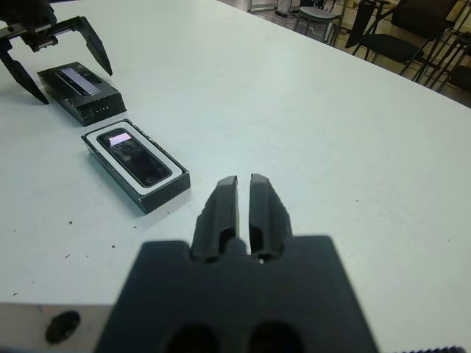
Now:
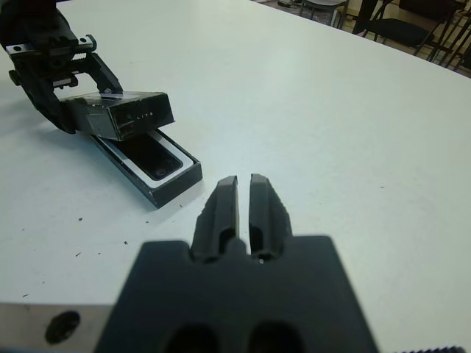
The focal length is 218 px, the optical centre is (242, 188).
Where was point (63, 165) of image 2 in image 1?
[55, 169]
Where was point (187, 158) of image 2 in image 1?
[176, 167]
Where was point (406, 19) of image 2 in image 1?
[397, 35]
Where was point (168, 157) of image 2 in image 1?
[159, 165]
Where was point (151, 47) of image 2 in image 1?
[147, 54]
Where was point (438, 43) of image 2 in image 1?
[427, 59]
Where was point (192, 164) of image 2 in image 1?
[181, 173]
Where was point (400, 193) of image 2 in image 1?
[374, 207]
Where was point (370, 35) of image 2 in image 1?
[362, 50]
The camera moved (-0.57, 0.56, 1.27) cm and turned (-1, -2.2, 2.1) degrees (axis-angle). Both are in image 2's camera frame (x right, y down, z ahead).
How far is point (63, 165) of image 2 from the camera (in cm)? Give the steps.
In image 1: (55, 169)
Lens distortion: small
Corrected for the turn = (55, 169) rotated by (1, 2.2, -2.1) degrees = (68, 172)
Parallax in y = 172 - 165 = 7 px, too small to triangulate
Estimated depth ≈ 20.3 cm
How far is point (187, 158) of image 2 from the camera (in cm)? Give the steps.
In image 1: (176, 167)
Lens distortion: small
Corrected for the turn = (176, 167) rotated by (1, 2.2, -2.1) degrees = (184, 166)
Parallax in y = 166 - 158 = 8 px, too small to triangulate
Estimated depth ≈ 19.0 cm
